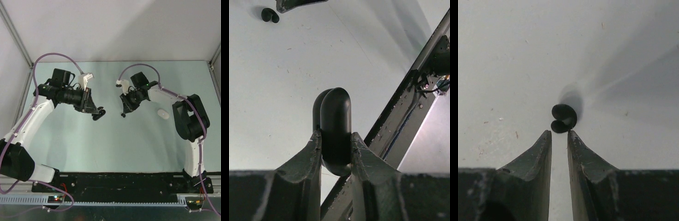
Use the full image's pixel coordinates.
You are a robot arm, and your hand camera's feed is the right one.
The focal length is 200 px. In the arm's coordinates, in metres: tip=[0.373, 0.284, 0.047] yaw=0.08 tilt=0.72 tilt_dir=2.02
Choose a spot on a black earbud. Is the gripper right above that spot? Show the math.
Black earbud: at (564, 118)
Spot straight below the gripper: (567, 125)
Offset right in the image ≈ -0.004 m
Offset up in the image ≈ 0.006 m
Image right, in the arm's axes = (cos(yaw), sin(yaw)) = (cos(0.08), sin(0.08)) = (0.997, 0.080)
Image up, in the arm's axes = (-sin(yaw), cos(yaw)) = (-0.080, 0.997)
Move = offset right × image right + offset up × image up = -0.004 × (0.997, 0.080) + 0.006 × (-0.080, 0.997) = (-0.004, 0.006) m
Goal = tip + move = (0.373, 0.284) + (-0.004, 0.006) = (0.369, 0.290) m
Distance to move = √((-0.004)² + 0.006²) = 0.007 m
Lined up (within 0.02 m)? 0.007 < 0.02, so yes
